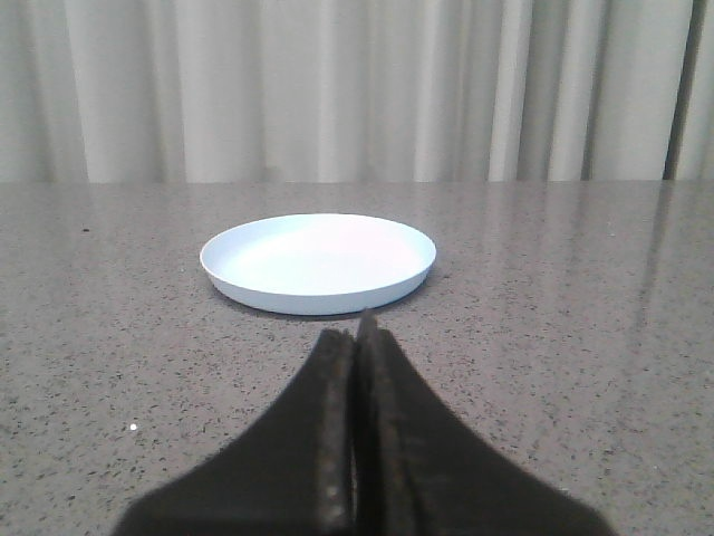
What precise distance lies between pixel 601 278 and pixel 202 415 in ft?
1.033

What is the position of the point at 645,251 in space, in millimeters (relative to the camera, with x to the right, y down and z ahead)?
(253, 8, 485)

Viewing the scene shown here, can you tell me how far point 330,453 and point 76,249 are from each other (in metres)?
0.493

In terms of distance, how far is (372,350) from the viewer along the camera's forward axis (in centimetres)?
10.9

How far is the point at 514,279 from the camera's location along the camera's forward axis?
0.427 m

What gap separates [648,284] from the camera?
0.415 meters

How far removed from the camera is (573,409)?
0.271m

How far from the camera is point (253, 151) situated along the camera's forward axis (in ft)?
2.437

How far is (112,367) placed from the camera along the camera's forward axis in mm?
310

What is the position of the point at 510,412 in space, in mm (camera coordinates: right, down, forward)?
(75, 83, 269)

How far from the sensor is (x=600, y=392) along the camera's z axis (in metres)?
0.285

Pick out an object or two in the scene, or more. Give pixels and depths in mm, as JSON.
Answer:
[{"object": "plate", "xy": [318, 264], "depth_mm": 461}]

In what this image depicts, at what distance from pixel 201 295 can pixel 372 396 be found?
330mm

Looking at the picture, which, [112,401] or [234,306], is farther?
[234,306]

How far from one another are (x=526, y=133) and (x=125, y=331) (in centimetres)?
60.5

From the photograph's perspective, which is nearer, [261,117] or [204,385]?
[204,385]

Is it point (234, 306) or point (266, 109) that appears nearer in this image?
point (234, 306)

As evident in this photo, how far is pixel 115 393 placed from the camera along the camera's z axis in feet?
0.940
